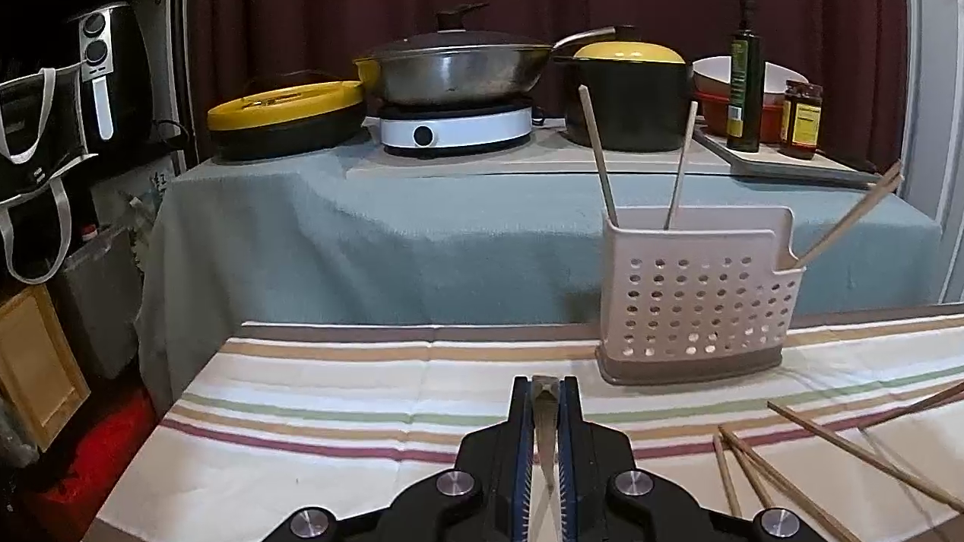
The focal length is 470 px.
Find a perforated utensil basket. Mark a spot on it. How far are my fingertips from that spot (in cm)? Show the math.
Where the fingertips would meet: pixel (545, 400), depth ≈ 13.1 cm
Perforated utensil basket: pixel (696, 298), depth ≈ 37.5 cm
Ahead = object depth - fingertip depth = 37.5 - 13.1 = 24.4 cm
Right of the fingertips ≈ 12.4 cm
Down from the fingertips ≈ -1.8 cm
Distance = √(ahead² + right² + down²) = √(24.4² + 12.4² + (-1.8)²) = 27.4 cm
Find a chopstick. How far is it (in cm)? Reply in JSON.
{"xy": [860, 452], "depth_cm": 30.2}
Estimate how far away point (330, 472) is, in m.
0.308
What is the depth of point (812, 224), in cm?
58.0
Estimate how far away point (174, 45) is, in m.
0.676
